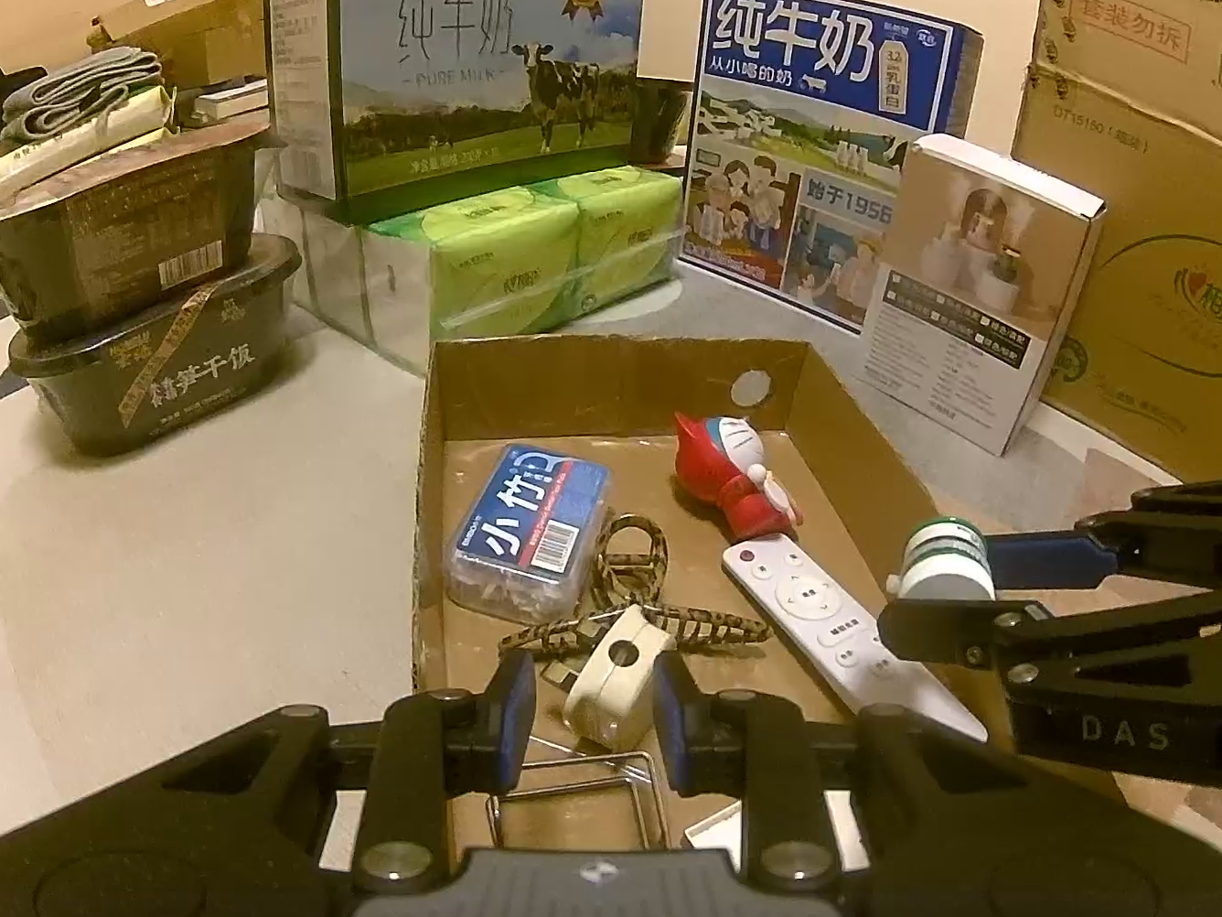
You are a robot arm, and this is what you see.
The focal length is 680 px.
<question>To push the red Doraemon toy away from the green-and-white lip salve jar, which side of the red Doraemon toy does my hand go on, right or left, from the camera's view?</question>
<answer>right</answer>
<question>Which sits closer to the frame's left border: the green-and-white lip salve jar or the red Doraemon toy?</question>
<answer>the red Doraemon toy</answer>
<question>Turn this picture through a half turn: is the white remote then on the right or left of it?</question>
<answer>left</answer>
